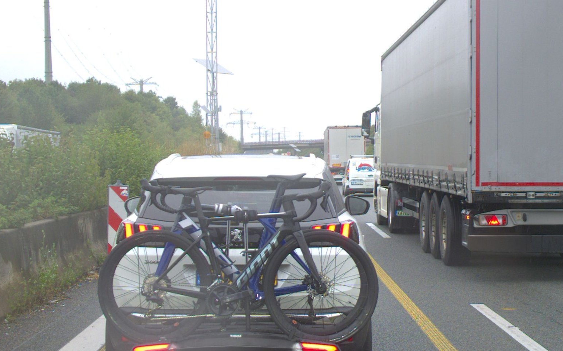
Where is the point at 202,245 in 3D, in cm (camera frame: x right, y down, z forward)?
(-47, 42, 745)

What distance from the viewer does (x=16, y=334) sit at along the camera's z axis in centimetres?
1099

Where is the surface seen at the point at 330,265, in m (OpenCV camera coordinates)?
(0.31, 0.57, 7.91)

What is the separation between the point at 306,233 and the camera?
726 centimetres

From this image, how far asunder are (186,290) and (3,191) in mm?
8368

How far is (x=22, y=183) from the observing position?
52.1 feet

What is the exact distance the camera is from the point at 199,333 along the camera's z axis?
23.7 ft

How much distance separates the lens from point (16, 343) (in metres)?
10.4

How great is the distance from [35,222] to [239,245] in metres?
6.14

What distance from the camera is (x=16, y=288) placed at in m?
12.2

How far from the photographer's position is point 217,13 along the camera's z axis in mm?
63943

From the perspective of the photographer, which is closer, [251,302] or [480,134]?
[251,302]

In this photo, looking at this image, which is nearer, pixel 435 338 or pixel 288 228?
pixel 288 228

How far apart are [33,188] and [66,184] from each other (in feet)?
2.25

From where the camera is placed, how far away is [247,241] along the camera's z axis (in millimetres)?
7817

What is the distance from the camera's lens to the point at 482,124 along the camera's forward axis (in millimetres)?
15089

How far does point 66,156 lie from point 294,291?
10.4 meters

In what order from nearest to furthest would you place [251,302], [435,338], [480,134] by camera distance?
[251,302] < [435,338] < [480,134]

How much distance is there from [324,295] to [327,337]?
0.51 m

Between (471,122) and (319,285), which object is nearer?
(319,285)

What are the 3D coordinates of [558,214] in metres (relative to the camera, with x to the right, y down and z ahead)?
(4.15, 0.58, 18.57)

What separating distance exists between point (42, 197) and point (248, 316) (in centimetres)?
899

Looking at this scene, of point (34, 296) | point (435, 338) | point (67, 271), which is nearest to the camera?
point (435, 338)
